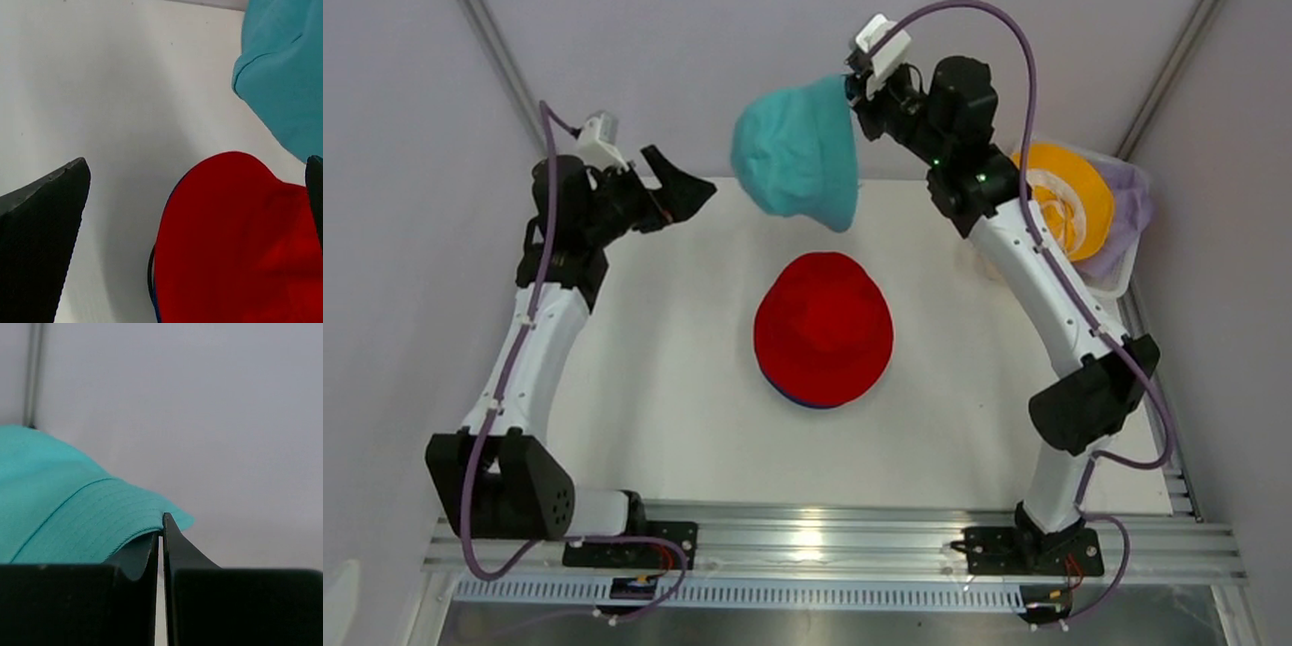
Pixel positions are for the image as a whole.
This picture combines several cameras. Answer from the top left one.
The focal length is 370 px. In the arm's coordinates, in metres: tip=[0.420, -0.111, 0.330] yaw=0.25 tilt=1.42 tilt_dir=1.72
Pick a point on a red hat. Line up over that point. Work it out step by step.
Red hat: at (248, 258)
Where the gripper would land: (37, 260)
Gap right in the picture ≈ 0.135 m
Gap up in the picture ≈ -0.010 m
Picture right, in the arm's axes = (cos(yaw), sin(yaw)) = (cos(0.25), sin(0.25)) = (0.969, 0.247)
Picture up, in the arm's axes = (-sin(yaw), cos(yaw)) = (-0.247, 0.969)
Move = gap right · picture right + gap up · picture up = 0.135 · (0.969, 0.247) + (-0.010) · (-0.247, 0.969) = (0.133, 0.024) m
New position = tip + move = (0.420, -0.111) + (0.133, 0.024) = (0.553, -0.087) m
Length of the move = √(0.133² + 0.024²) = 0.135 m
Lined up before moving (within 0.02 m)? 0.135 ≥ 0.02, so no
